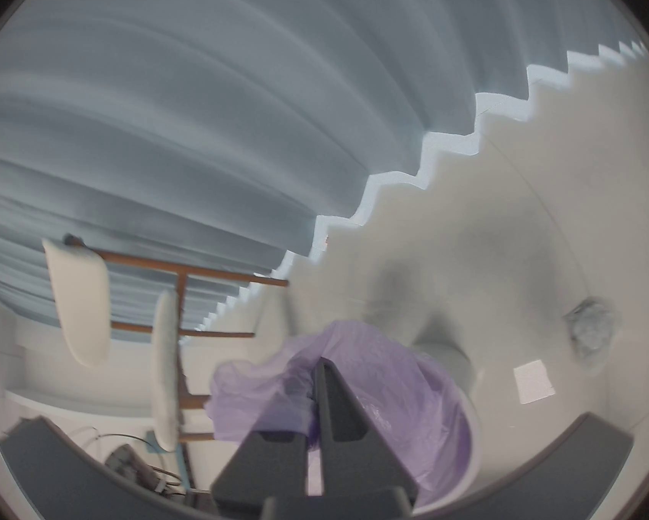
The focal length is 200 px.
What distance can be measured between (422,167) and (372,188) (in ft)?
0.491

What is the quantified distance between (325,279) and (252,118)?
45.8cm

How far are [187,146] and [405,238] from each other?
53.0 centimetres

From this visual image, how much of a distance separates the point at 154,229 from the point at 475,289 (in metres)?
0.789

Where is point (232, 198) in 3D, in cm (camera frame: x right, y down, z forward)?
(-22.1, -15.0, 43.9)

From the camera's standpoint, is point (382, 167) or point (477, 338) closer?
point (477, 338)

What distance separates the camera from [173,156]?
1.062 ft

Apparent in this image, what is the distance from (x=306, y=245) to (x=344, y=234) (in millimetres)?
127

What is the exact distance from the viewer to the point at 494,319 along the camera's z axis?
0.293 meters

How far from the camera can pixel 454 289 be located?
357 millimetres

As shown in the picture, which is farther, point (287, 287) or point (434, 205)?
point (287, 287)

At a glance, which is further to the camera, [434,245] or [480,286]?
[434,245]

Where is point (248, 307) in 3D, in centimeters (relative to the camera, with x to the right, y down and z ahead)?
(-37.6, 23.4, 92.0)

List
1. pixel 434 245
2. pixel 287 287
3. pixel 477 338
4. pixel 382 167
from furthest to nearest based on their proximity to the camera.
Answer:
1. pixel 287 287
2. pixel 382 167
3. pixel 434 245
4. pixel 477 338

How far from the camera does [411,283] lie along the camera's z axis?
1.379 feet

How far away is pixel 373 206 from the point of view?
530 mm

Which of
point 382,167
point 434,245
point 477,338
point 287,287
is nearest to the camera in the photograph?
point 477,338

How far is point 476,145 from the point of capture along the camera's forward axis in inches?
13.58

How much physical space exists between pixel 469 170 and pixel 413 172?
13.7cm

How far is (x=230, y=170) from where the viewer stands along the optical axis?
414 millimetres

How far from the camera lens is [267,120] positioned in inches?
12.60

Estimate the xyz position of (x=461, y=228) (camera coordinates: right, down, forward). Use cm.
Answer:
(28.2, -6.5, 36.0)

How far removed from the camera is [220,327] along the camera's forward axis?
3.764ft
